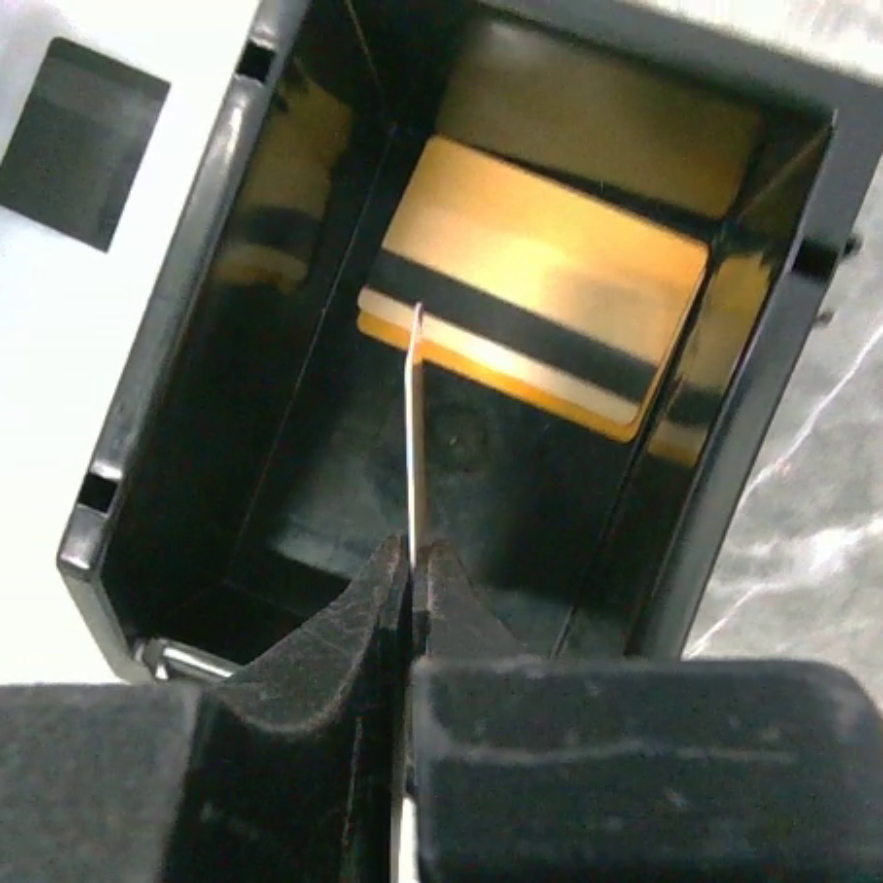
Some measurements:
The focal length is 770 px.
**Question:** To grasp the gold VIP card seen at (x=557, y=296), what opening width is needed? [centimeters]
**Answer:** around 6 centimeters

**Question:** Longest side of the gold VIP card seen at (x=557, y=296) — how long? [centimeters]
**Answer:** around 9 centimeters

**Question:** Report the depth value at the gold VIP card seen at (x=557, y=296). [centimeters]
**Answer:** around 21 centimeters

